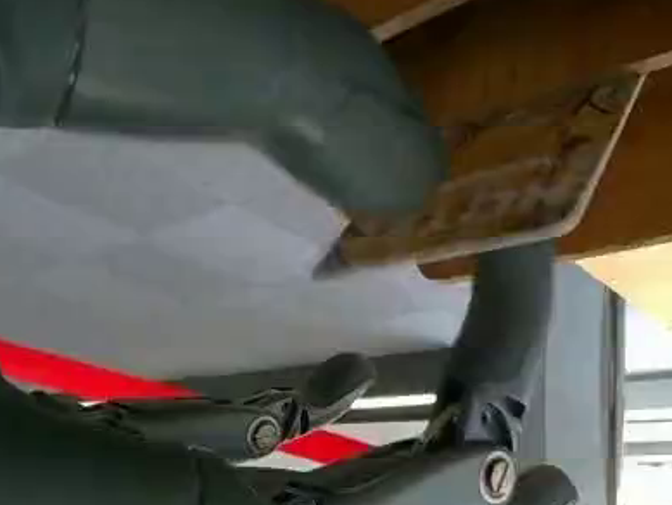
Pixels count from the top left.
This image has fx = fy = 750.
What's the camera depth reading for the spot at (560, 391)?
roughly 126 centimetres

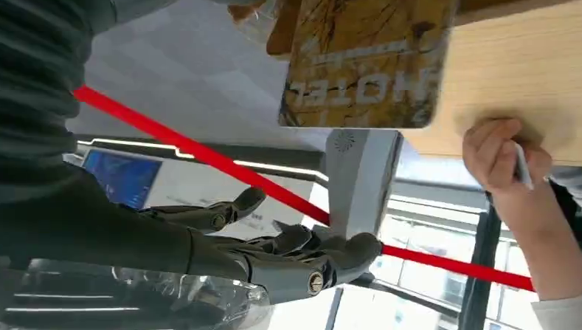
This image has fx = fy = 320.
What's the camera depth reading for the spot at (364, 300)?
roughly 347 centimetres

